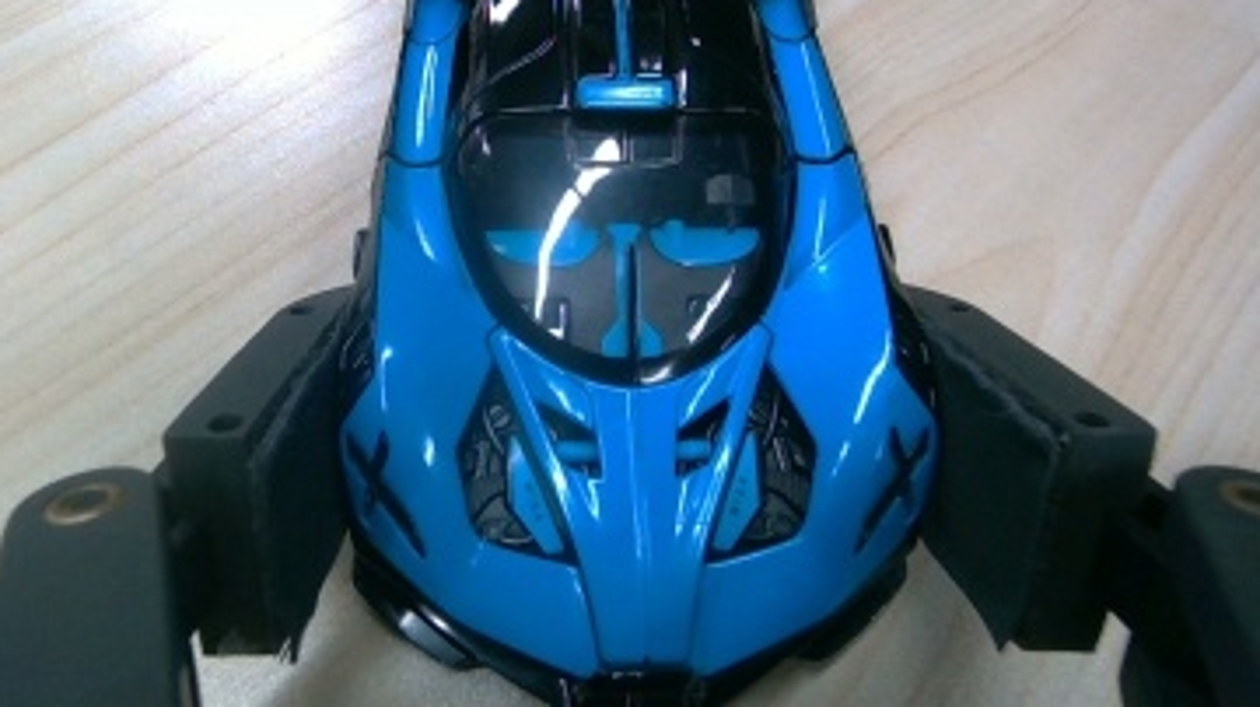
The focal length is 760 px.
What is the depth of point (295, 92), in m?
0.139
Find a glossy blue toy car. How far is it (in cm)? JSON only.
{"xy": [642, 435], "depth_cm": 7.2}
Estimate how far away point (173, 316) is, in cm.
11.6
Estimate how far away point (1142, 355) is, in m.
0.112
